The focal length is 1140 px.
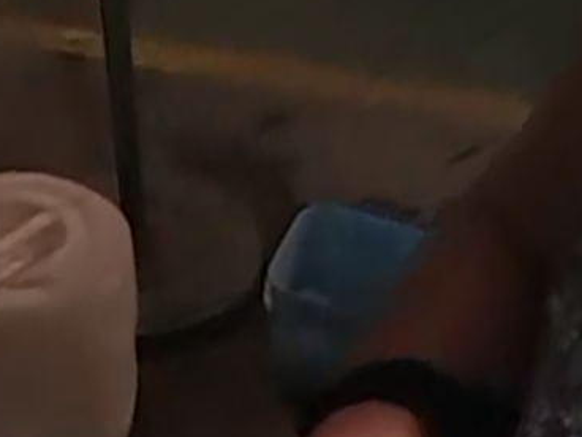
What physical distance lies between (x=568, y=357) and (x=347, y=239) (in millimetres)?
1427

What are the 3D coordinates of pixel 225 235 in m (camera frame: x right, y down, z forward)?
(-0.120, 0.031, 2.077)

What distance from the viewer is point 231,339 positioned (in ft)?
5.55

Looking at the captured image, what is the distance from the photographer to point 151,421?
5.191 feet

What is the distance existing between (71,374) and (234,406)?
0.976 feet

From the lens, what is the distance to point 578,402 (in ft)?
0.86

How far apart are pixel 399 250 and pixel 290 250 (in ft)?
0.57

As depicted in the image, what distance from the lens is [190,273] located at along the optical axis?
2002 mm

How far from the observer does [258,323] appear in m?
1.72

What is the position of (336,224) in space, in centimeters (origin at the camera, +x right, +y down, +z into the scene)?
(6.5, 0.9, 169.3)

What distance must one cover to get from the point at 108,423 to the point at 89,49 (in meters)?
1.06

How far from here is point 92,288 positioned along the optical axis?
1402 millimetres

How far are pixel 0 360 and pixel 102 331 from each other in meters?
0.14

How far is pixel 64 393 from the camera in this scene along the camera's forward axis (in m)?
1.45

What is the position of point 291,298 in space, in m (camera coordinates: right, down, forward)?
(0.000, 0.115, 1.642)

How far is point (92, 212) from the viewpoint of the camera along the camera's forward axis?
58.15 inches

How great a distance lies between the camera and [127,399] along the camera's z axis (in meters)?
1.52

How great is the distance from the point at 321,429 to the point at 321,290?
51.26 inches
